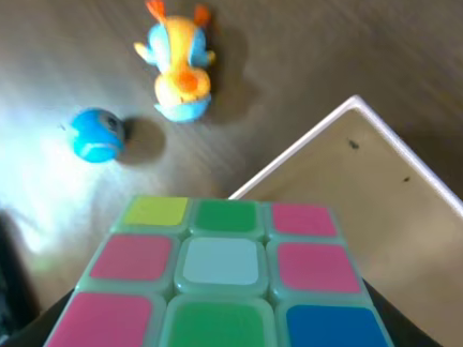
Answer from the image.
In a depth map coloured red for near and blue for far, would the blue-orange duck toy be bluer than the multicoloured plastic puzzle cube seen at (x=219, y=276)?
Yes.
Is it correct to say that the blue-orange duck toy sits farther from the camera than the multicoloured plastic puzzle cube seen at (x=219, y=276)?
Yes.
